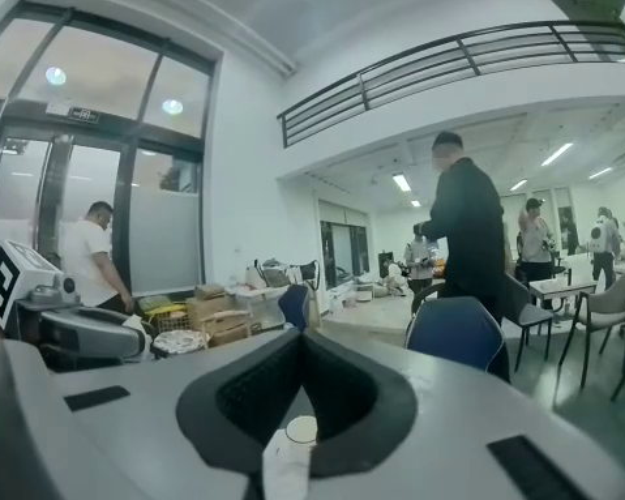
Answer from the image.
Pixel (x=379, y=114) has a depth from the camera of 2.4 metres.
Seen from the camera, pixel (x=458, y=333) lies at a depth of 0.9 metres.
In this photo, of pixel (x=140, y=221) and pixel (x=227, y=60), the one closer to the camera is pixel (x=140, y=221).
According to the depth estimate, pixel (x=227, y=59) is 2.6 metres from the camera.
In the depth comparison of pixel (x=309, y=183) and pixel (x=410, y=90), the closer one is pixel (x=410, y=90).
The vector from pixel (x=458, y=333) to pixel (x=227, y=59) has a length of 5.0 metres.
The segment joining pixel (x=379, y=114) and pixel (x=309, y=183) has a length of 2.3 metres.
